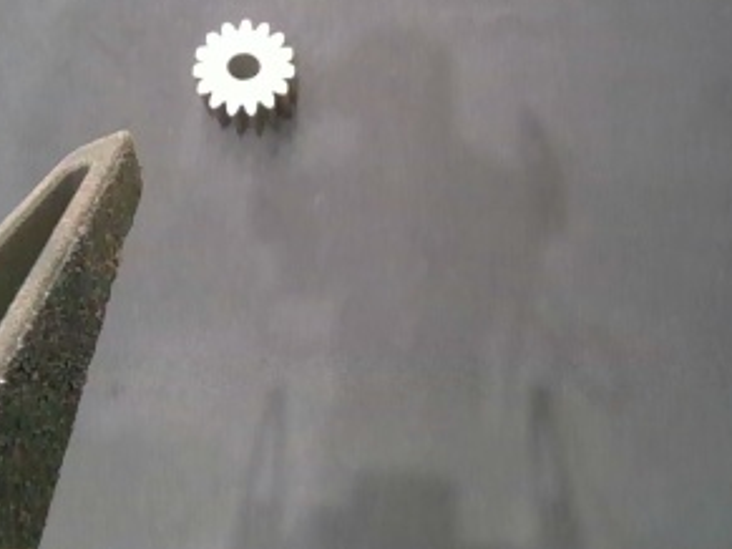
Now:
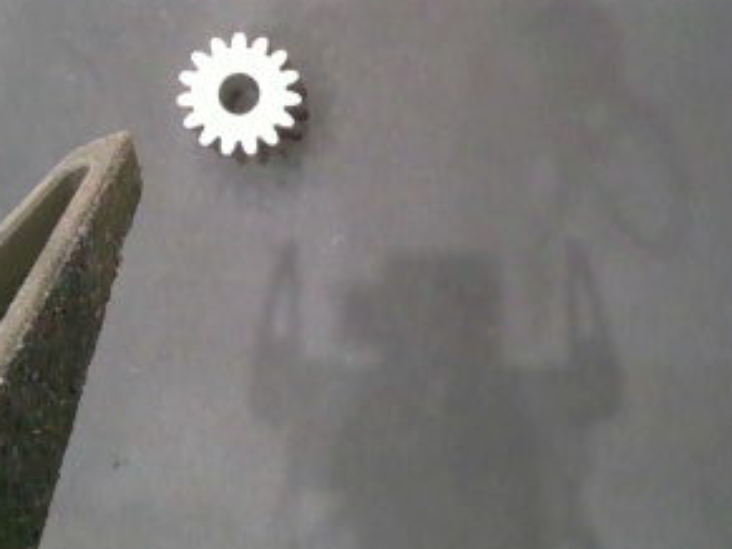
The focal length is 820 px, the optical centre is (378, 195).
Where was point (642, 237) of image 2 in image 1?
[579, 200]
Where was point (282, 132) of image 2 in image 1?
[279, 98]
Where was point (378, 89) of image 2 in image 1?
[357, 80]
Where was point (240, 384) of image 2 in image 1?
[232, 320]
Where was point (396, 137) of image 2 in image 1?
[371, 117]
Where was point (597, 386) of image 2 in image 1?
[546, 324]
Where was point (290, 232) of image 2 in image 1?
[280, 193]
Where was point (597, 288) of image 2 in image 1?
[542, 241]
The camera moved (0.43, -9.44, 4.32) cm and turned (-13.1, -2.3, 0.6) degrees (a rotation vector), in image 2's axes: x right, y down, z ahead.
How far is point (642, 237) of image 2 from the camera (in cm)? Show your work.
In image 1: (579, 200)
Lens distortion: small
Without the rotation = (579, 200) rotated by (13.1, 2.3, -0.6) degrees = (619, 6)
Shift in y = 6 - 237 = -231 px
Pixels from centre = 6 - 195 = -189 px
Depth = (focal length * move down - pixels from centre * move ahead) / shift = (820 * (-9.44) - (-189) * 4.32) / (-231) = (-7740.8 - (-816.48)) / (-231) = -6924.32 / (-231) = 30.0 cm
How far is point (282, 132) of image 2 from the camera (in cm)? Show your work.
In image 1: (279, 98)
Lens distortion: small
Without the rotation = (279, 98) rotated by (13.1, 2.3, -0.6) degrees = (306, -99)
Shift in y = -99 - 132 = -231 px
Pixels from centre = -99 - 195 = -294 px
Depth = (focal length * move down - pixels from centre * move ahead) / shift = (820 * (-9.44) - (-294) * 4.32) / (-231) = (-7740.8 - (-1270.08)) / (-231) = -6470.72 / (-231) = 28.0 cm
